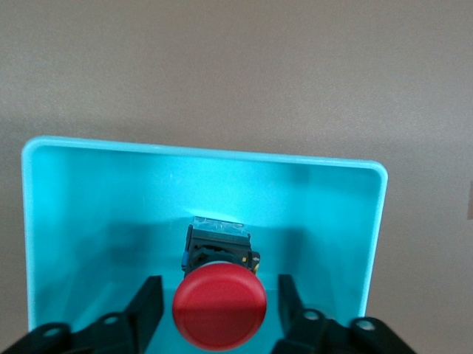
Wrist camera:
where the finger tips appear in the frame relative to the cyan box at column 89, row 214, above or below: Below.
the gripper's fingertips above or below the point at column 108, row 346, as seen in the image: Above.
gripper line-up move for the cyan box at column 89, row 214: Left by 6.9 centimeters and up by 4.5 centimeters.
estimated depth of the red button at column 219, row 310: 11.2 centimeters.
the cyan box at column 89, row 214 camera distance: 15.1 centimeters.
